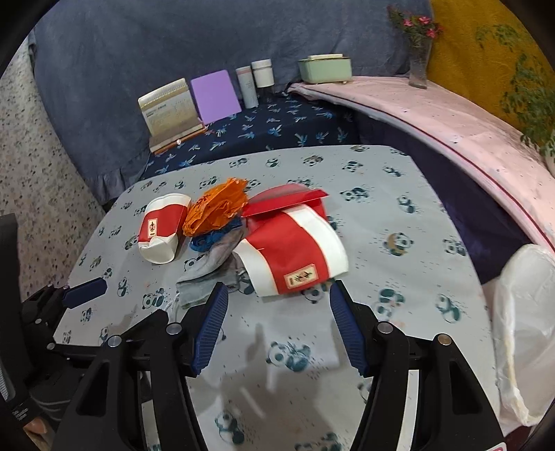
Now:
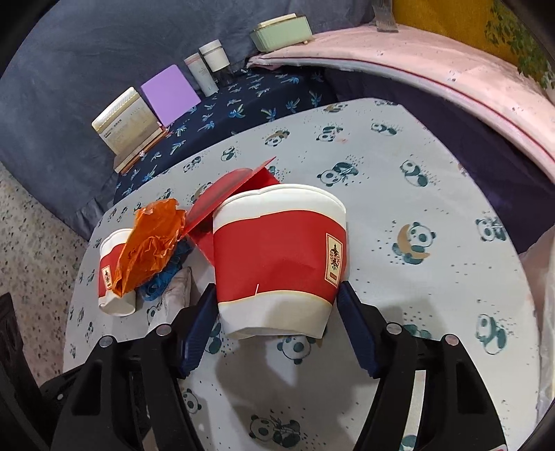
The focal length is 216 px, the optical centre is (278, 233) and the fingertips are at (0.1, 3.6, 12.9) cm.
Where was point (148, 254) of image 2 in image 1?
[219, 211]
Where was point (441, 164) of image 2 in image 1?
[427, 202]
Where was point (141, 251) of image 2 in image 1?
[217, 206]
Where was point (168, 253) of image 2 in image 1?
[232, 217]
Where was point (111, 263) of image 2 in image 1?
[161, 217]
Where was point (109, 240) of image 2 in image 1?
[162, 199]
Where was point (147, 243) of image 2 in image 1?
[223, 203]
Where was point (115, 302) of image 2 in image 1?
[160, 247]
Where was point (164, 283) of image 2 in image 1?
[212, 241]
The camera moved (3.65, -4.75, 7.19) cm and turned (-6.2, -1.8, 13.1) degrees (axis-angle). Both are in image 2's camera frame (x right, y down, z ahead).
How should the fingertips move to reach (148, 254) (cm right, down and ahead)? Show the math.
Match in image 1: (219, 211)
Lens distortion: too large to triangulate
Depth ≈ 13.4 cm
Right of the camera ≈ -9.4 cm
Down from the camera ≈ 1.5 cm
Offset = (right, down, depth) − fingertips = (-9.4, 1.5, 13.4) − (0.1, 3.6, 12.9) = (-9.5, -2.1, 0.5) cm
Between the fingers? no
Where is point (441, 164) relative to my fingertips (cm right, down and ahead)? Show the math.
Match in image 1: (427, 202)
Lens distortion: large, but it has little effect on this depth
Without the rotation = (427, 202) rotated by (6.2, 1.8, -13.1) degrees = (428, 141)
Disparity in y = 141 − 164 = -23 px
Pixels from centre = 141 − 233 = -92 px
Depth = (focal length × move down − pixels from centre × move ahead) / disparity = (216 × (-4.75) − (-92) × 7.19) / (-23) = (-1026 − (-661.48)) / (-23) = -364.52 / (-23) = 15.8 cm
Right of the camera ≈ 15.9 cm
Down from the camera ≈ -6.7 cm
Offset = (right, down, depth) − fingertips = (15.9, -6.7, 15.8) − (0.1, 3.6, 12.9) = (15.8, -10.3, 2.9) cm
Between the fingers? no
